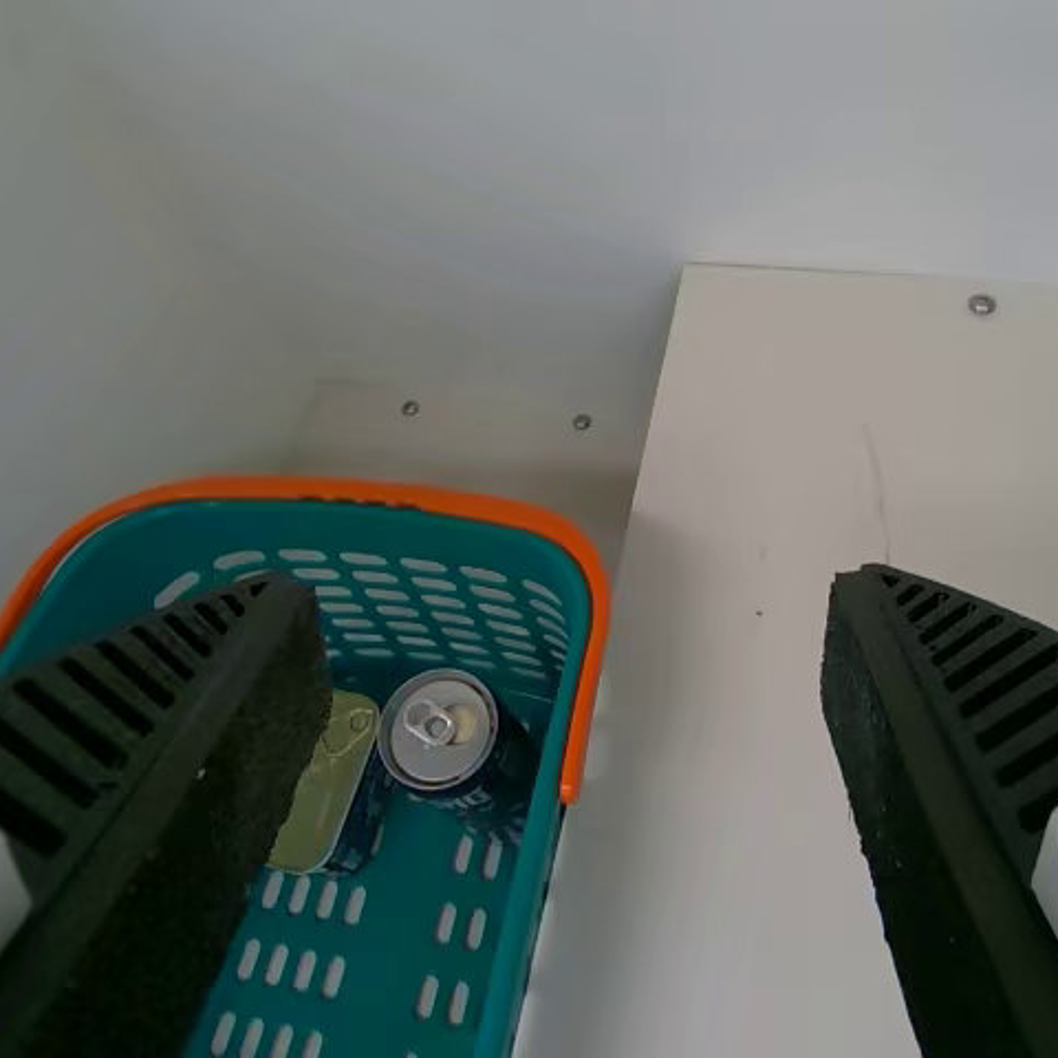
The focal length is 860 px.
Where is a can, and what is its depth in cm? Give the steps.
Location: (459, 750)
Edge pixels: (436, 804), (493, 695)
Apparent size = √((493 - 436)² + (804 - 695)²) = 123 px
Real size ≈ 5.3 cm
Distance from the camera = focal length × real size / apparent size = 860 × 5.3 / 123 = 37.1 cm
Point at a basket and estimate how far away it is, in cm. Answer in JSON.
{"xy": [400, 959], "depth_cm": 47.7}
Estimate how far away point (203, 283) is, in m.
0.568
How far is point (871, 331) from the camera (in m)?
0.473
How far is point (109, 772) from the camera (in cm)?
7.9
